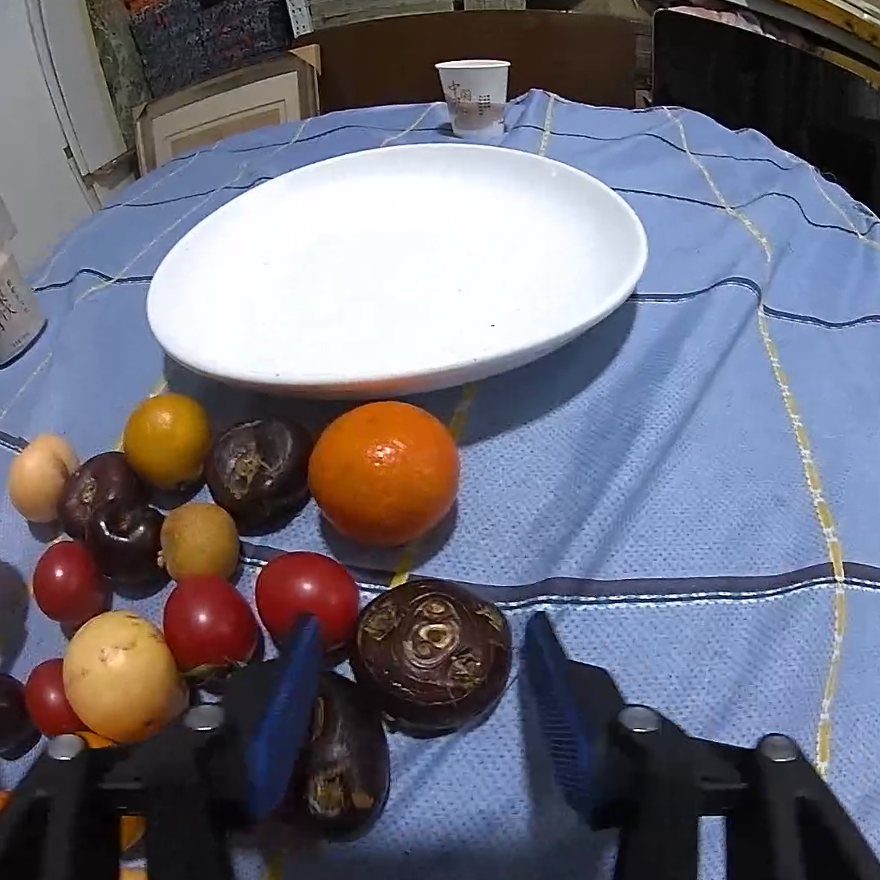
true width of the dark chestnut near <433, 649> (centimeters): 4
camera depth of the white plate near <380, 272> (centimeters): 24
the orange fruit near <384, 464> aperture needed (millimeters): 43
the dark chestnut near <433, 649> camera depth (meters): 0.12
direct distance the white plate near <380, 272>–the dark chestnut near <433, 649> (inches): 8
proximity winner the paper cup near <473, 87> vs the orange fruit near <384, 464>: orange fruit
